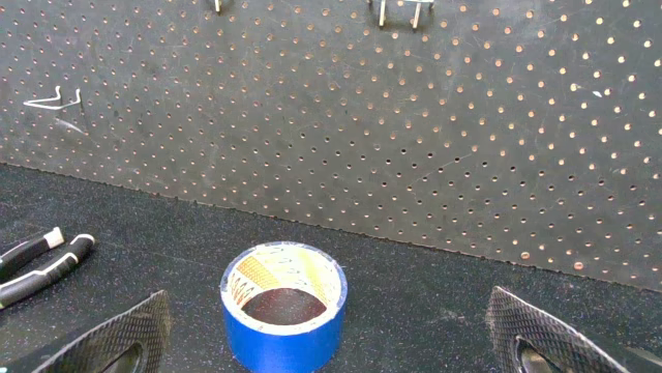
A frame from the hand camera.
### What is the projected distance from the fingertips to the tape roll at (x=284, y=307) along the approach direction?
13.1cm

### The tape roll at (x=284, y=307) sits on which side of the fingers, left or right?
left

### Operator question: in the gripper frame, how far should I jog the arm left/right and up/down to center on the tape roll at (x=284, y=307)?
left by 4.0cm, down by 14.9cm

